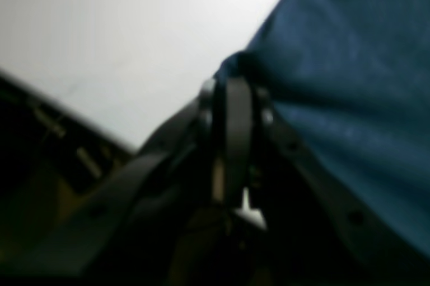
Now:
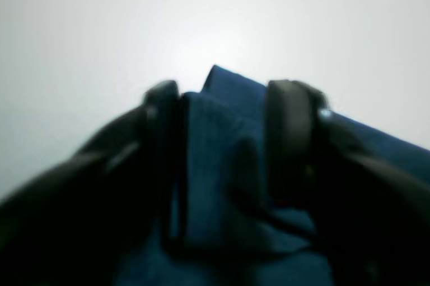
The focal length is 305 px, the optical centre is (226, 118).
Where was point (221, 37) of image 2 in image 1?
out of view
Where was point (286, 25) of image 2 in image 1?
out of view
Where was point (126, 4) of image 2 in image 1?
out of view
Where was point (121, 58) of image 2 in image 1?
out of view
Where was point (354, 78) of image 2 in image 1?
out of view
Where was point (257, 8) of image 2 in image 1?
out of view
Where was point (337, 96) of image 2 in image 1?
out of view
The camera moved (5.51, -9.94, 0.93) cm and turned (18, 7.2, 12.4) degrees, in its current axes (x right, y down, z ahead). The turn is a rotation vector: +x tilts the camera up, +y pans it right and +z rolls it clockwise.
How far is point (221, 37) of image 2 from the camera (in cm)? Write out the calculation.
Match in image 1: out of view, so can't triangulate
Depth by eye ≈ 18.7 cm
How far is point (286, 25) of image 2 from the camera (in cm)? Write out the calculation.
Match in image 1: out of view, so can't triangulate
Depth by eye ≈ 20.0 cm
